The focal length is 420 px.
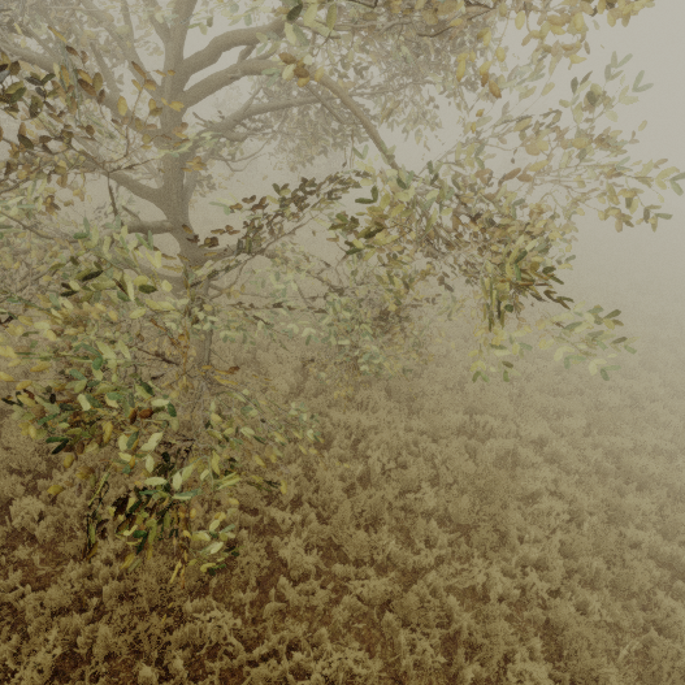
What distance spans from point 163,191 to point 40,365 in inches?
162

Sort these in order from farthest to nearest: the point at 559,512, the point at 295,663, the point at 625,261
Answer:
the point at 625,261, the point at 559,512, the point at 295,663

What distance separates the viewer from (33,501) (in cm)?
569

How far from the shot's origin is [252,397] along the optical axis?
8.39 m

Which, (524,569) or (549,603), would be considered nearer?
(549,603)

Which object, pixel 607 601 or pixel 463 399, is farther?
pixel 463 399

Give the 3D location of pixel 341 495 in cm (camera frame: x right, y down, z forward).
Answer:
(-2, 256, 684)

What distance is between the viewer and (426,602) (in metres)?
5.69

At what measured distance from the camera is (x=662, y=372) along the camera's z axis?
11949mm

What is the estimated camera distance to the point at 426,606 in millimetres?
5732

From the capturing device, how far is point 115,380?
2695 millimetres

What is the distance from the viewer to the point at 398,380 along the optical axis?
9073 mm

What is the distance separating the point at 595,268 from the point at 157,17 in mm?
19711

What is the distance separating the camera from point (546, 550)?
6.41 meters

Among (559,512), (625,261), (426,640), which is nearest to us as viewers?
(426,640)

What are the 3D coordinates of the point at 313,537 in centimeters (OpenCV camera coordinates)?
(-40, 278, 584)

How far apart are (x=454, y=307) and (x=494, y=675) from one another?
18.0 feet

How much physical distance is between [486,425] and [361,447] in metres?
2.86

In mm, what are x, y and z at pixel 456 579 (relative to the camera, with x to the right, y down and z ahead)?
(1655, 3426, 5880)

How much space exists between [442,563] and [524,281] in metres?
5.00

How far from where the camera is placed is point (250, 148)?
21.1m

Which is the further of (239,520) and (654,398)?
(654,398)

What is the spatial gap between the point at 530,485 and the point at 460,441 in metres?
1.46
